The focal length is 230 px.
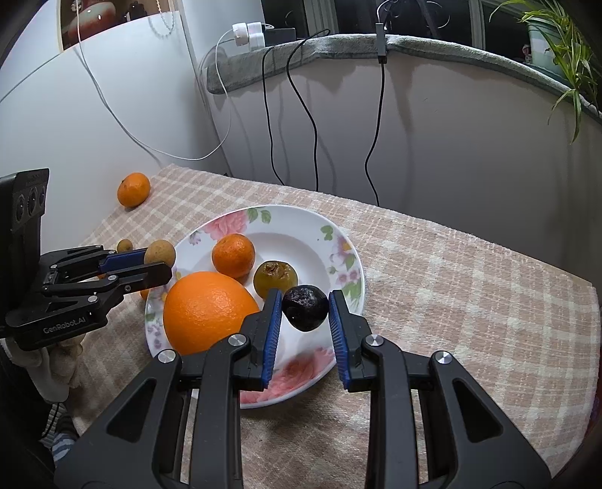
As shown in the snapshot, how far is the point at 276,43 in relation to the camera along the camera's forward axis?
13.07 inches

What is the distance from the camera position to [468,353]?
0.12 metres

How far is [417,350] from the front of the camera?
5.30 inches

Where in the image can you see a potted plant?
(560, 45)

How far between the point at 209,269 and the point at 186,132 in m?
0.45

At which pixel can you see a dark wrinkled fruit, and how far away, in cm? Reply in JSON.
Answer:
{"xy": [304, 308], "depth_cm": 10.9}

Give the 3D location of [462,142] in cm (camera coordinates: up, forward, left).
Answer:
(14.5, 27.1, -24.5)

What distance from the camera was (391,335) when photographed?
0.15 m

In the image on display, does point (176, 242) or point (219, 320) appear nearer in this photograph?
point (219, 320)

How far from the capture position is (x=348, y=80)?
30.5 cm

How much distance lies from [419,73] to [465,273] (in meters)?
0.28

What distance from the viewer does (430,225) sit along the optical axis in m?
0.21

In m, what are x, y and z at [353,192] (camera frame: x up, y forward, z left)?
(0.091, 0.464, -0.105)

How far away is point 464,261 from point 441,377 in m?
0.16

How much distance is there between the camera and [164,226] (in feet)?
0.94

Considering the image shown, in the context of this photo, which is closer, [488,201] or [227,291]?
[227,291]

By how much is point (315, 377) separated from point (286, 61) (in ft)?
1.45

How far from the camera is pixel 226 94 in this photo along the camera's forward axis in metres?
0.45
